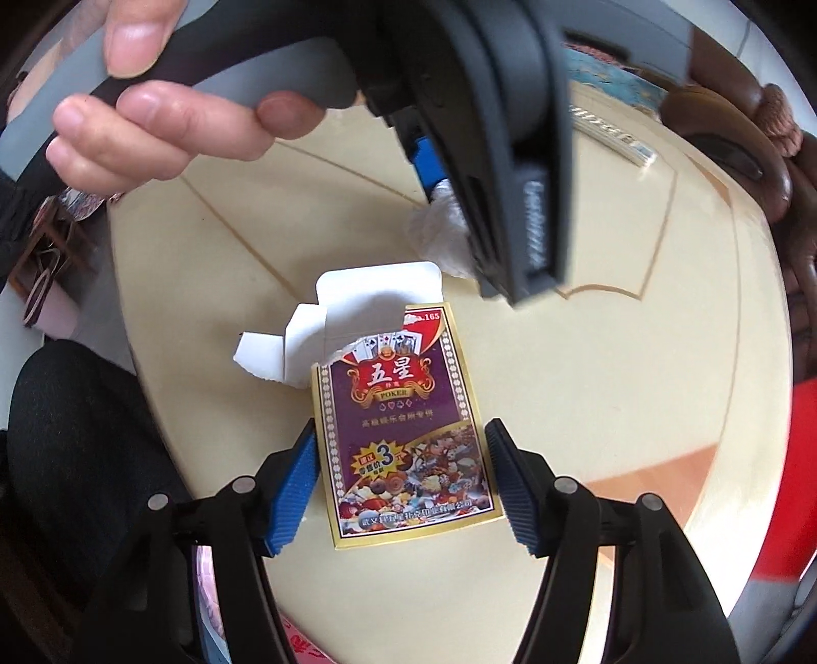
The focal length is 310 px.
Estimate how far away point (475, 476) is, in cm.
9.6
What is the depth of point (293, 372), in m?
0.126
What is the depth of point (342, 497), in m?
0.093
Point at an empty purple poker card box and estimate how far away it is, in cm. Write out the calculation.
Pixel: (403, 424)
Opposite edges: (319, 444), (473, 409)
Size in pixels = √((473 - 319)² + (444 - 409)²) = 158 px
Real size ≈ 5.4 cm
Depth = focal length · real size / size in pixels = 310 · 5.4 / 158 = 10.6 cm
